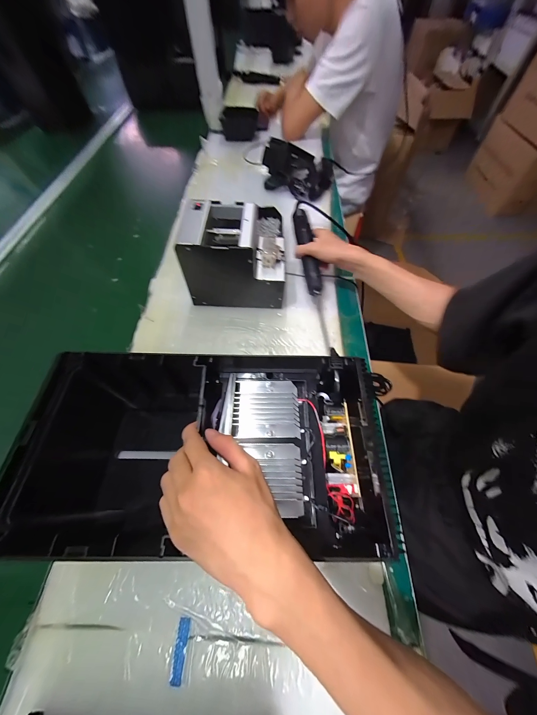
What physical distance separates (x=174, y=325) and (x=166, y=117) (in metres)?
1.18

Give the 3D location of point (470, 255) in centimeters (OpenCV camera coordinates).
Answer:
(137.1, -69.2, 167.2)

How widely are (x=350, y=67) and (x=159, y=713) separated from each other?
4.271 ft

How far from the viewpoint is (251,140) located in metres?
0.90

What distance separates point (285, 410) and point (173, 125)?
135.2 centimetres

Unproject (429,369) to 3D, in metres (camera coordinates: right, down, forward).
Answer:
(0.509, 0.039, 0.778)

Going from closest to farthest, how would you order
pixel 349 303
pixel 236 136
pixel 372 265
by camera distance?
pixel 372 265, pixel 349 303, pixel 236 136

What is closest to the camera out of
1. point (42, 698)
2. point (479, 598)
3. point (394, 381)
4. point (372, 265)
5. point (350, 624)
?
point (350, 624)

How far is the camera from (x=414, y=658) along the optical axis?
0.19 m

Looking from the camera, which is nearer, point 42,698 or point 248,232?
point 42,698

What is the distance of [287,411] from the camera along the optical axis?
0.954ft

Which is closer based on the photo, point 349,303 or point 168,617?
point 168,617

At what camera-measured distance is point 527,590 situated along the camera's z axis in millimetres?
215

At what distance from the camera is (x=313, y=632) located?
0.16 metres

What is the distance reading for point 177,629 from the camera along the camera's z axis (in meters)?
0.27

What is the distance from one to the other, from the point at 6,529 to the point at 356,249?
1.797 ft

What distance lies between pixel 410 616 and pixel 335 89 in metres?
1.20

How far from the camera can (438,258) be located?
5.570ft

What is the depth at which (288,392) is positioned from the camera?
0.30 meters

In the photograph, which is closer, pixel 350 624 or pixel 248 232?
pixel 350 624

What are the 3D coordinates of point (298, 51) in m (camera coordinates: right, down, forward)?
(0.176, -1.783, 1.433)

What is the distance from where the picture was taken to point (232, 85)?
3.842 ft

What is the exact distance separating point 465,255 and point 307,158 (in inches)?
61.66
